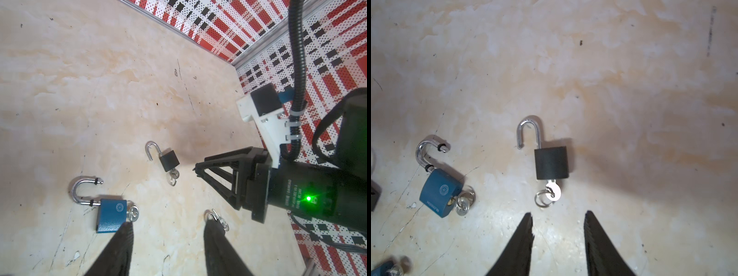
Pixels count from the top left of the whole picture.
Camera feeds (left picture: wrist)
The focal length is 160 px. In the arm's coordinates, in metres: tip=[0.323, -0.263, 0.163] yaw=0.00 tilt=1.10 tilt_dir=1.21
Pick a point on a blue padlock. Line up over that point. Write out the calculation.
Blue padlock: pixel (111, 215)
Spot straight below the gripper: (98, 235)
Gap right in the picture ~ 0.010 m
Gap up in the picture ~ 0.021 m
Picture right, in the arm's axes = (cos(yaw), sin(yaw)) = (cos(0.00), sin(0.00)) = (1.000, 0.000)
Picture up, in the arm's axes = (-sin(yaw), cos(yaw)) = (0.000, 1.000)
Move = gap right * picture right + gap up * picture up = 0.010 * (1.000, 0.000) + 0.021 * (0.000, 1.000) = (0.010, 0.021) m
New position = tip + move = (0.323, -0.263) + (0.010, 0.021) = (0.333, -0.242) m
Length of the move = sqrt(0.010**2 + 0.021**2) = 0.023 m
Lined up before the move (within 0.02 m)? 0.023 >= 0.02, so no
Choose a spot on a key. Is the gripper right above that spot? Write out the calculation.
Key: pixel (132, 214)
Spot straight below the gripper: (98, 235)
Gap right in the picture ~ 0.043 m
Gap up in the picture ~ 0.024 m
Picture right, in the arm's axes = (cos(yaw), sin(yaw)) = (cos(0.00), sin(0.00)) = (1.000, 0.000)
Picture up, in the arm's axes = (-sin(yaw), cos(yaw)) = (0.000, 1.000)
Move = gap right * picture right + gap up * picture up = 0.043 * (1.000, 0.000) + 0.024 * (0.000, 1.000) = (0.043, 0.024) m
New position = tip + move = (0.323, -0.263) + (0.043, 0.024) = (0.366, -0.239) m
Length of the move = sqrt(0.043**2 + 0.024**2) = 0.049 m
Lined up (within 0.02 m)? 0.049 >= 0.02, so no
